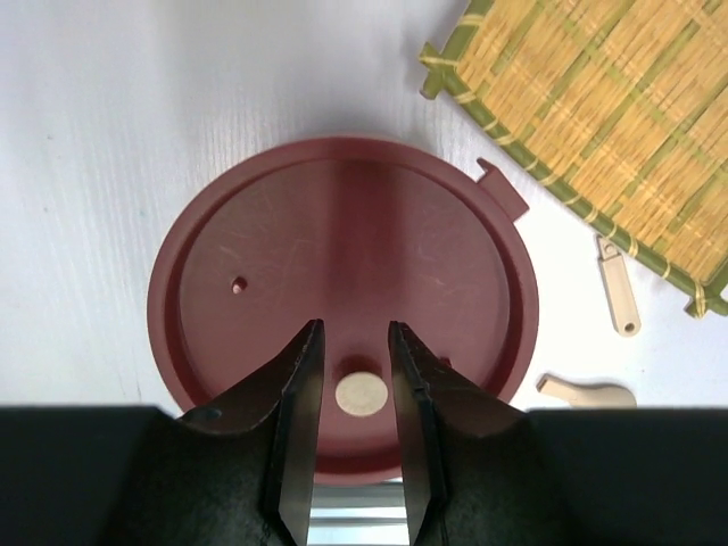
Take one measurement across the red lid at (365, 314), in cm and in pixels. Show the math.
True size ≈ 14.3 cm
Opposite edges: (158, 257), (529, 360)
Apparent size = √((529 − 158)² + (360 − 257)²) = 385 px
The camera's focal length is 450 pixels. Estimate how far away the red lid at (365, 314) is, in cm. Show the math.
Distance from the camera = focal length × true size / apparent size = 450 × 14.3 / 385 = 16.7 cm
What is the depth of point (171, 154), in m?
0.232
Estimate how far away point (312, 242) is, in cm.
15.9
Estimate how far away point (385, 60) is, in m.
0.220
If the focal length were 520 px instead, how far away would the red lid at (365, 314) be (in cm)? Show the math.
Distance from the camera = focal length × true size / apparent size = 520 × 14.3 / 385 = 19.3 cm
